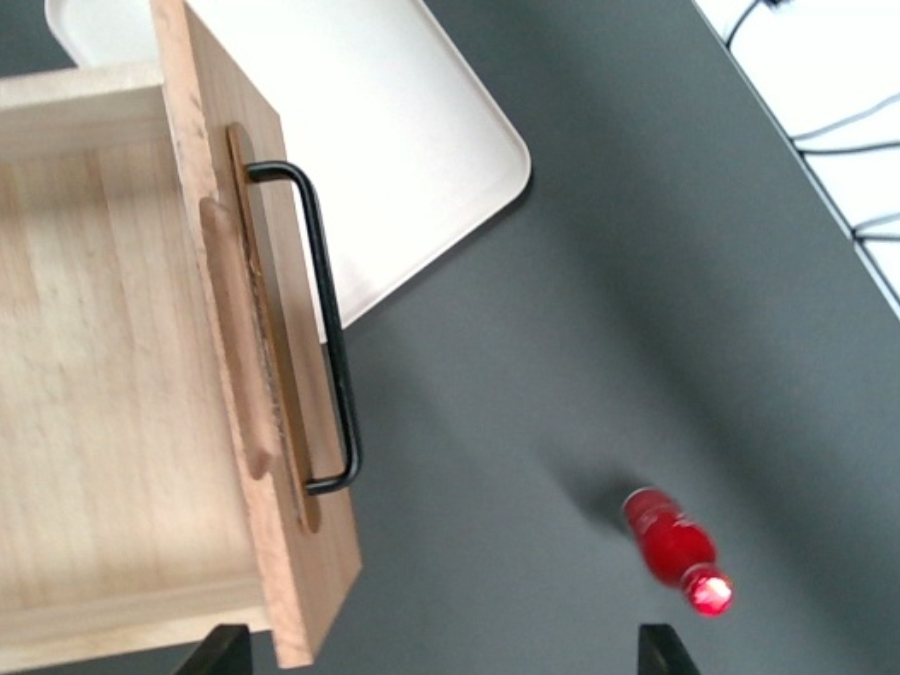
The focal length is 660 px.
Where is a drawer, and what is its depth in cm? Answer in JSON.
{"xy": [142, 428], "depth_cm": 39.5}
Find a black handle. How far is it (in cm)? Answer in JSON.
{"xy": [260, 171], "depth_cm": 32.0}
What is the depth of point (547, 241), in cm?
58.1
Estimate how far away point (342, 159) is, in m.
0.576
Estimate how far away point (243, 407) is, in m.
0.305
